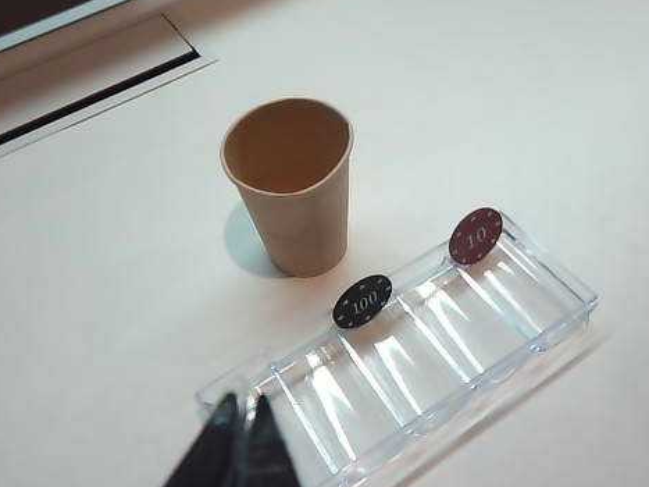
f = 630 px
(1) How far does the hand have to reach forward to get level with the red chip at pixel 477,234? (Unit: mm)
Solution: 242
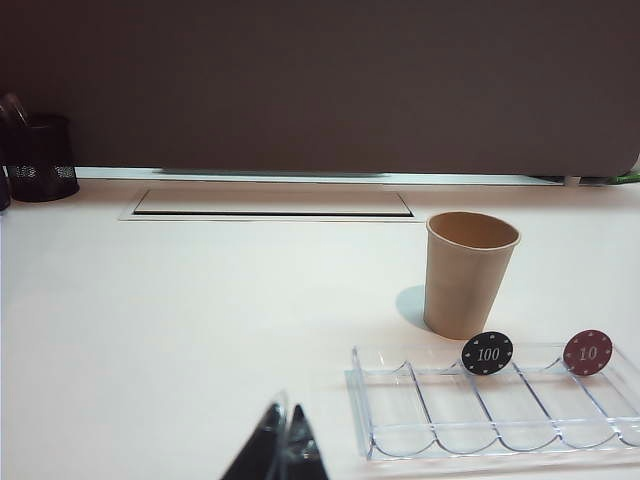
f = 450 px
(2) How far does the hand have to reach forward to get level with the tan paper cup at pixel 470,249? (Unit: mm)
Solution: 229
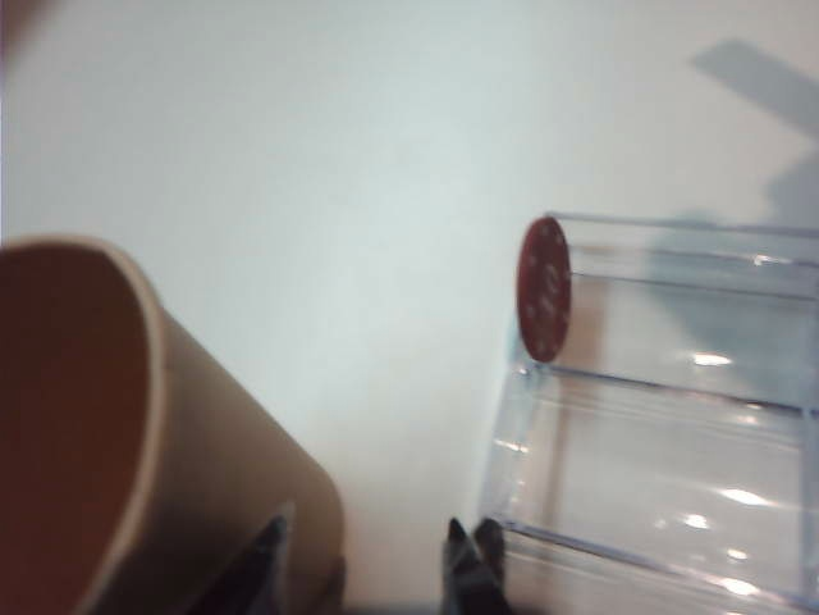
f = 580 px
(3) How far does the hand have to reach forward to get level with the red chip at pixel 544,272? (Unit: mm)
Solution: 72
